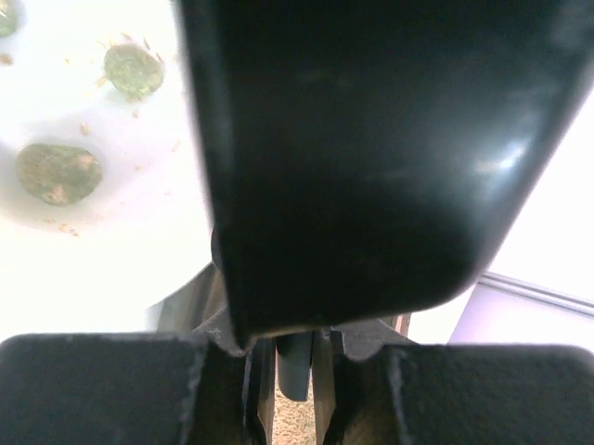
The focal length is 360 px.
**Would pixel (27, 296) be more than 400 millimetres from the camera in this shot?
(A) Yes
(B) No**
B

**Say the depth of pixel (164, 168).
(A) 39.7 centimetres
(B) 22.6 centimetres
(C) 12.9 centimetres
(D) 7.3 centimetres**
B

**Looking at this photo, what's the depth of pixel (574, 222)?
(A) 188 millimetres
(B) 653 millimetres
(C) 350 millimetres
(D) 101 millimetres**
B

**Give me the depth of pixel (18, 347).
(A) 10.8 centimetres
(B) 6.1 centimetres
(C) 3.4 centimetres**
C

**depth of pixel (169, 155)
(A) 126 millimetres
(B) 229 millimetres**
B

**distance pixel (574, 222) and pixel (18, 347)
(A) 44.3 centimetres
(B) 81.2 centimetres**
B

